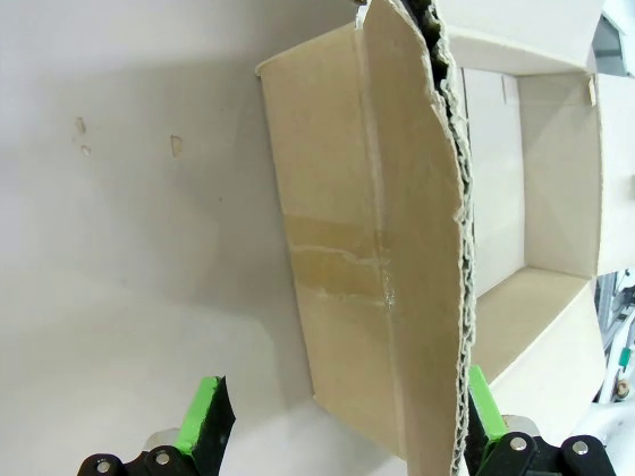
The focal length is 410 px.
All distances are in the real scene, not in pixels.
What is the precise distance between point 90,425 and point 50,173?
153 millimetres

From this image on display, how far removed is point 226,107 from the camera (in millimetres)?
241

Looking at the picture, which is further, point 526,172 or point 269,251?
point 526,172

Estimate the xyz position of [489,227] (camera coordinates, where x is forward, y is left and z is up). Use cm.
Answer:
(42.4, -18.7, 1.3)

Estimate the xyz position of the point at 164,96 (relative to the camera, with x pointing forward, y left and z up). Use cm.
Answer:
(21.8, 8.7, 8.2)

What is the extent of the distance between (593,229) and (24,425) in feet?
1.807

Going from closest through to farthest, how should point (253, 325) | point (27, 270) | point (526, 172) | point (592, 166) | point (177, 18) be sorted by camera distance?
point (27, 270)
point (177, 18)
point (253, 325)
point (592, 166)
point (526, 172)

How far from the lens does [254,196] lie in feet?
0.858

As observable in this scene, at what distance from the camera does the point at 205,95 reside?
0.233m

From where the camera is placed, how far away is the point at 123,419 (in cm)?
22.4

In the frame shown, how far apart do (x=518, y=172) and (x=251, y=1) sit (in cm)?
36.3

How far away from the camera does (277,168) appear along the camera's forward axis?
0.854ft

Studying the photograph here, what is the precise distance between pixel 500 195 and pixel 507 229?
0.045m

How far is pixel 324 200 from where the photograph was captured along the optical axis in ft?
0.729

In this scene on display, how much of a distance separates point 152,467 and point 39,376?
0.159m

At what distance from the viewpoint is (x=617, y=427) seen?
58.1 cm

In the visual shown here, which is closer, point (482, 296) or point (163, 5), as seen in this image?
point (163, 5)

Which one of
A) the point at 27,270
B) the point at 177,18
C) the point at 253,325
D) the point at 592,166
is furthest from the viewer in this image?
the point at 592,166

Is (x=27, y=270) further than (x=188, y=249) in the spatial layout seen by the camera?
No

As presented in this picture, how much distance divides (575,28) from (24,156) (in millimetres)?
437

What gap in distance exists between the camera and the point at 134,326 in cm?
22.4

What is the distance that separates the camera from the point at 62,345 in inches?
7.82

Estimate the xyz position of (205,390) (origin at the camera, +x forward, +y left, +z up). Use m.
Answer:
(0.124, 0.036, -0.049)
